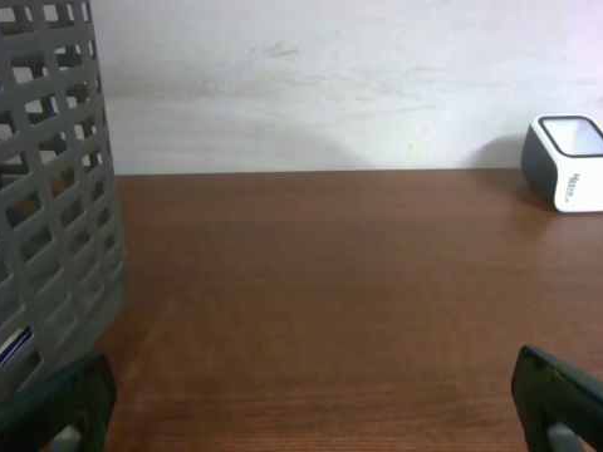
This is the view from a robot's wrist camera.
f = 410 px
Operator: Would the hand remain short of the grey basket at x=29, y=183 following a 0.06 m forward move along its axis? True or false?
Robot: True.
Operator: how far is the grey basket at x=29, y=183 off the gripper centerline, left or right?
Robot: 0.153 m to the left.
